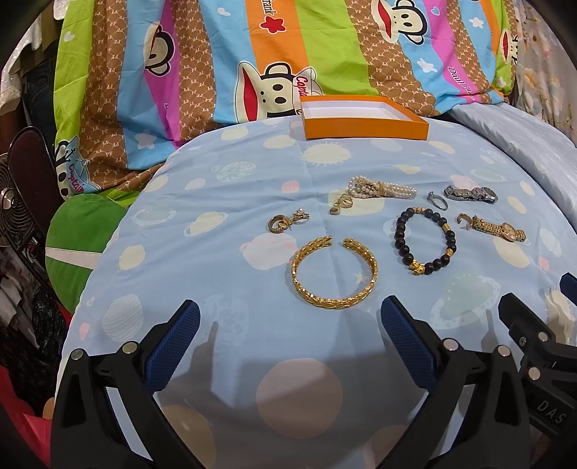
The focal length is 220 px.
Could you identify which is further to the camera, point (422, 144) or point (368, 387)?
point (422, 144)

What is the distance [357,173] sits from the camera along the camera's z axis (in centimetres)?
23.0

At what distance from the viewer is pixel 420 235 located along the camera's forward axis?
16.0 centimetres

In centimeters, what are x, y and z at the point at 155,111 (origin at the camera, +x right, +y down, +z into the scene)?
(-35.7, -33.2, 45.2)

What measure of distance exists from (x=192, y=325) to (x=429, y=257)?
16.6 centimetres

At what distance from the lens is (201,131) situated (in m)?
0.482

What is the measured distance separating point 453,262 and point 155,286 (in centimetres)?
24.2

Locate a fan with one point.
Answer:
(14, 209)

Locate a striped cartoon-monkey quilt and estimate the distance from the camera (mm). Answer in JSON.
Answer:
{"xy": [252, 54], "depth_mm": 392}

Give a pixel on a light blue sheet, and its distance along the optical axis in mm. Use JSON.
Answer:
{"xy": [216, 274], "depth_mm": 163}

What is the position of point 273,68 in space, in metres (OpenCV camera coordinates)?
(-0.035, -0.396, 0.420)

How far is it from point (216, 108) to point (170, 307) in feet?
1.610

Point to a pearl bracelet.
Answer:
(382, 188)

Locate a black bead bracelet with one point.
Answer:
(426, 240)

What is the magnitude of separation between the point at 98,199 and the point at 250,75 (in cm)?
44.5

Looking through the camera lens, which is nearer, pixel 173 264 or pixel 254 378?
pixel 254 378

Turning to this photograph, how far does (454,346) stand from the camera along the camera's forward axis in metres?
0.058

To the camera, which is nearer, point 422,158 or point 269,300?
point 269,300

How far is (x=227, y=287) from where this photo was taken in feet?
0.504

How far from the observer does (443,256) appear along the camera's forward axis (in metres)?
0.136

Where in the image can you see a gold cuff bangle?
[335,272]

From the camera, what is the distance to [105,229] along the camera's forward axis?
344 millimetres

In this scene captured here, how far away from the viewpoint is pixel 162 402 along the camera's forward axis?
0.094 metres
